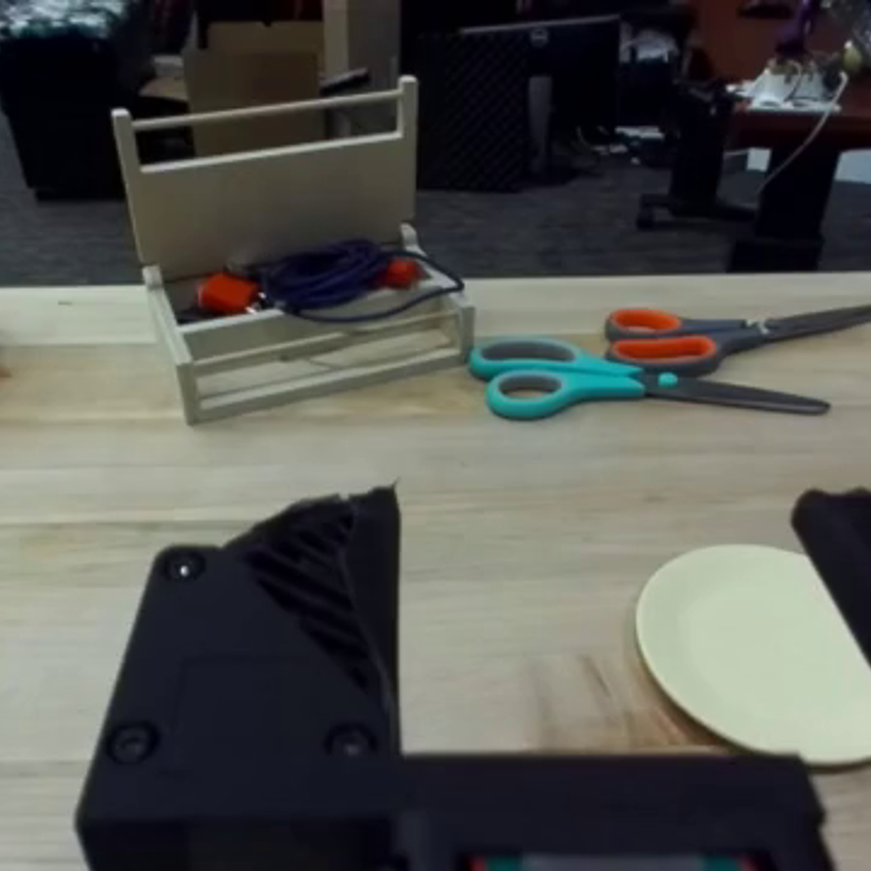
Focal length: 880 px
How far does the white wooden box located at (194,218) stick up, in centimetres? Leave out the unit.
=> 11.0
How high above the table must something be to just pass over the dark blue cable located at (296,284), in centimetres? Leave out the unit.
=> 5.4
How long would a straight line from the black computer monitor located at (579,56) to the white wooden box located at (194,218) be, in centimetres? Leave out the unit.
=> 276.2
